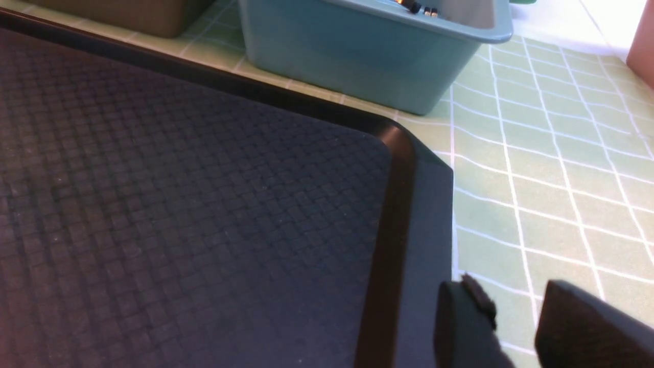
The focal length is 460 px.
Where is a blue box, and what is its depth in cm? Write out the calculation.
Position in the image: (358, 56)
Endpoints: (247, 57), (471, 57)
Span in pixels = 471 − 247 = 224 px
True span ≈ 19.0 cm
Depth = focal length × true span / span in pixels = 460 × 19.0 / 224 = 39.0 cm
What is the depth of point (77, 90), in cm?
34.1
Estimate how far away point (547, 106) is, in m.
0.470
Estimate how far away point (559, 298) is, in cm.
10.5
